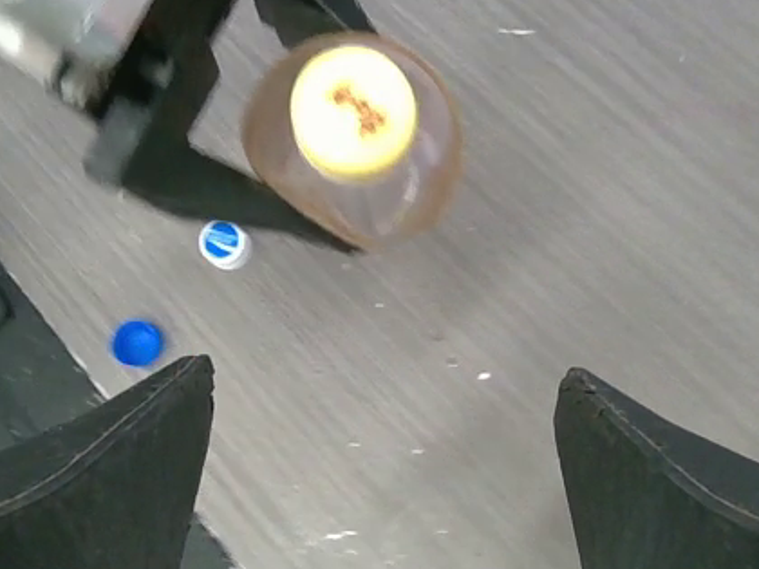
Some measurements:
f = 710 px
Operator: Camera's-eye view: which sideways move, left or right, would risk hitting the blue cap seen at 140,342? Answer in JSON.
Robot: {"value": "left"}
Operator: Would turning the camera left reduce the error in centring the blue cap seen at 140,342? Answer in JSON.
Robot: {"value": "yes"}
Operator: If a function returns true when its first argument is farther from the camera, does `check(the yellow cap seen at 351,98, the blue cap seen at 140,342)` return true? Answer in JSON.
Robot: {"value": "no"}
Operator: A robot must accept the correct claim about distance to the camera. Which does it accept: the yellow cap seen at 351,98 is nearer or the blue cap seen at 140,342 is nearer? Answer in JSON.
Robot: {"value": "the yellow cap is nearer"}
